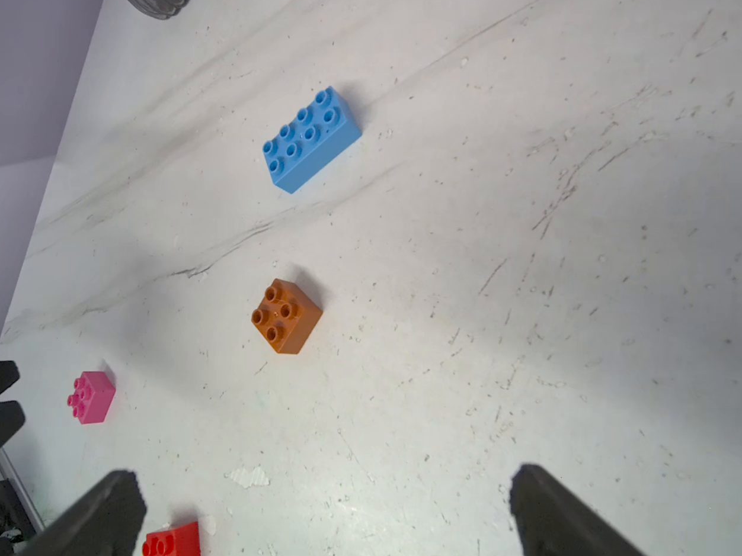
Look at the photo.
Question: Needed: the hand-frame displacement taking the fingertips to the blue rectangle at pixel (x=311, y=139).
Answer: 0.7 centimetres to the left, 4.0 centimetres up and 19.6 centimetres forward in the gripper frame.

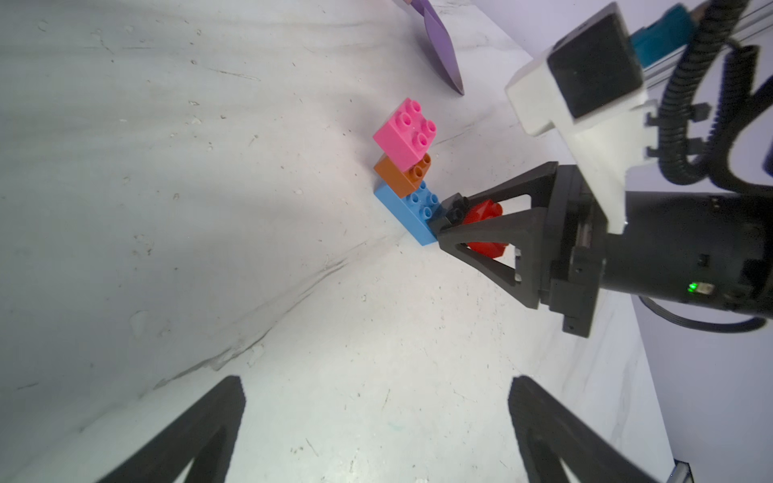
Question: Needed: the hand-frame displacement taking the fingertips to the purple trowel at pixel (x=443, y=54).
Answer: 6.7 centimetres to the right, 12.1 centimetres up and 28.0 centimetres forward in the gripper frame.

